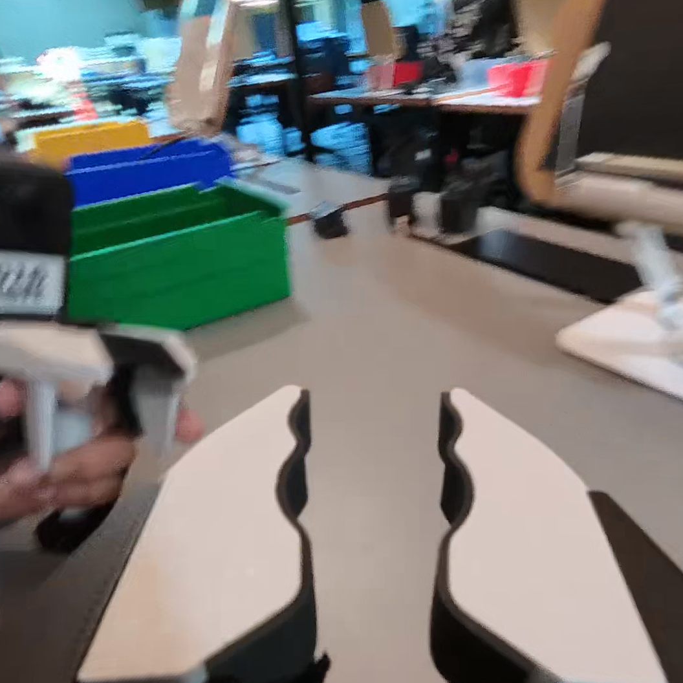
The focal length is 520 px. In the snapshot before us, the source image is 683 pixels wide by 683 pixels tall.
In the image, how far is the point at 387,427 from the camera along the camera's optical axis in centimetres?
38.5

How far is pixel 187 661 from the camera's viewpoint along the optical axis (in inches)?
2.39

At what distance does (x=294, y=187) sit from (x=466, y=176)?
0.48m

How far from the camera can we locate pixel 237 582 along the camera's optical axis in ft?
0.24

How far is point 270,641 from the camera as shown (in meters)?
0.06

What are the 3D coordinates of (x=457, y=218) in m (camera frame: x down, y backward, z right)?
(-0.167, -0.761, 0.168)

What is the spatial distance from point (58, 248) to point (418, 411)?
0.26 metres

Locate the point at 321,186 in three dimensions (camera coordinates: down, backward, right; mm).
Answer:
(-302, -1121, -33)

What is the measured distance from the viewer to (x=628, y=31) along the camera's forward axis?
377mm

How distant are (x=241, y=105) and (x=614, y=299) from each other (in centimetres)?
432.7

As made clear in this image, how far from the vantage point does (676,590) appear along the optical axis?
0.07 metres

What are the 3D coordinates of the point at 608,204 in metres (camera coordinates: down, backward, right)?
(-0.092, -0.369, 0.188)

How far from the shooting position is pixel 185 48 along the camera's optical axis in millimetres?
1414

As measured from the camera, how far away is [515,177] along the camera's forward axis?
2.61m

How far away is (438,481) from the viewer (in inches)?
12.87
